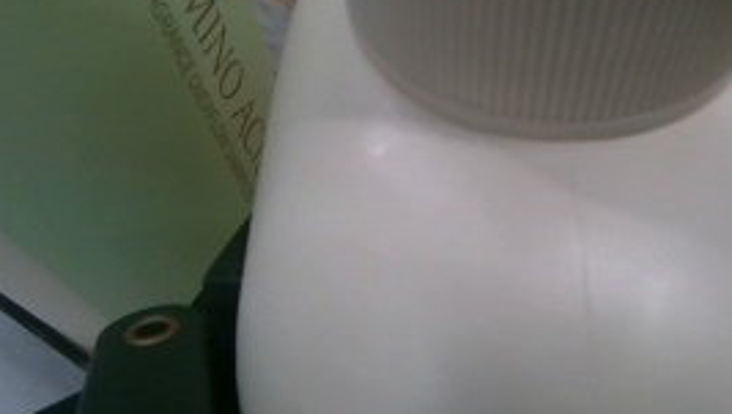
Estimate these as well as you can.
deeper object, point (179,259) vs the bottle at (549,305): Point (179,259).
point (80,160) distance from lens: 101 millimetres.
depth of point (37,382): 241 millimetres.
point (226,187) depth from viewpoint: 126 millimetres.
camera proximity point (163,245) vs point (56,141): Point (56,141).
